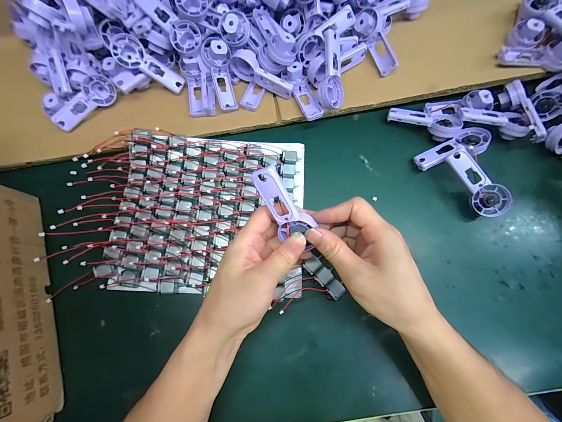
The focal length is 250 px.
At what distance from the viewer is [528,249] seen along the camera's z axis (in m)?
0.32

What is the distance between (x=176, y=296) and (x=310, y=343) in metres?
0.18

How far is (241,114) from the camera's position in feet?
1.20

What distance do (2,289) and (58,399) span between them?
0.14 metres

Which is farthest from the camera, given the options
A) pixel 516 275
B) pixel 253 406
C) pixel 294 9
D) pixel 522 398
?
pixel 294 9

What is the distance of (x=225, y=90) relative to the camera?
14.35 inches

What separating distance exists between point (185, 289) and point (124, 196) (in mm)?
148

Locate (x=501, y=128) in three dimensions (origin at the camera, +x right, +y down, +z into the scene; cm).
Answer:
(29.6, -11.0, 34.2)

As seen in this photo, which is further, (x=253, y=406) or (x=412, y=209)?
(x=412, y=209)

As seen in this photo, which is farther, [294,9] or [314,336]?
[294,9]

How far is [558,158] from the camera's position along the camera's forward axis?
343 millimetres

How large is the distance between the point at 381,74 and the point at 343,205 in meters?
0.25

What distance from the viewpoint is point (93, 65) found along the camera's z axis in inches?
14.11

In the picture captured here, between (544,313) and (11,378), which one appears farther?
(544,313)

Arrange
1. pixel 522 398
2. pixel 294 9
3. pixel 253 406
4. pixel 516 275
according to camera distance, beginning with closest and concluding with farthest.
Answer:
1. pixel 522 398
2. pixel 253 406
3. pixel 516 275
4. pixel 294 9

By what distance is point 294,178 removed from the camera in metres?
0.35

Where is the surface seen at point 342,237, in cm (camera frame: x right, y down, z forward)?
(6.6, 2.8, 27.2)

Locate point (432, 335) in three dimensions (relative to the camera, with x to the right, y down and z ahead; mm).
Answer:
(123, 101, 208)

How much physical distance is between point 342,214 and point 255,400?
23.4 centimetres

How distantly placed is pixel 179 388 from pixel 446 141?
41.7 centimetres

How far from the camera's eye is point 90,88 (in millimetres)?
356

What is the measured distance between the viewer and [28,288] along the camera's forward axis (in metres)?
0.29

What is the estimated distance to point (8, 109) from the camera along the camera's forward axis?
431 millimetres
